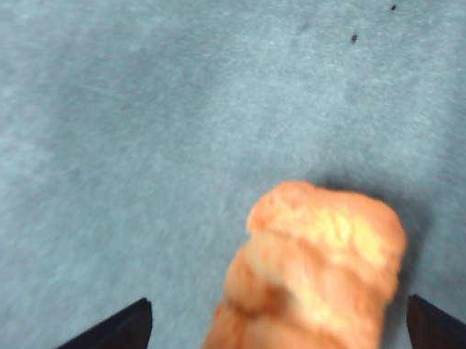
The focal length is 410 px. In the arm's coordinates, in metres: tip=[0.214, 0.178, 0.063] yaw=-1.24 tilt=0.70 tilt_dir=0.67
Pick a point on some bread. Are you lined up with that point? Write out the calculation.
Bread: pixel (307, 304)
Spot straight below the gripper: (287, 311)
Gap right in the picture ~ 0.006 m
Gap up in the picture ~ 0.002 m
Picture right, in the arm's axes = (cos(yaw), sin(yaw)) = (cos(-1.24), sin(-1.24)) = (0.325, -0.946)
Picture up, in the arm's axes = (-sin(yaw), cos(yaw)) = (0.946, 0.325)
Move = gap right * picture right + gap up * picture up = 0.006 * (0.325, -0.946) + 0.002 * (0.946, 0.325) = (0.004, -0.005) m
New position = tip + move = (0.214, 0.178) + (0.004, -0.005) = (0.218, 0.173) m
Distance to move = sqrt(0.004**2 + (-0.005)**2) = 0.006 m
Lined up (within 0.02 m)? 0.006 < 0.02, so yes
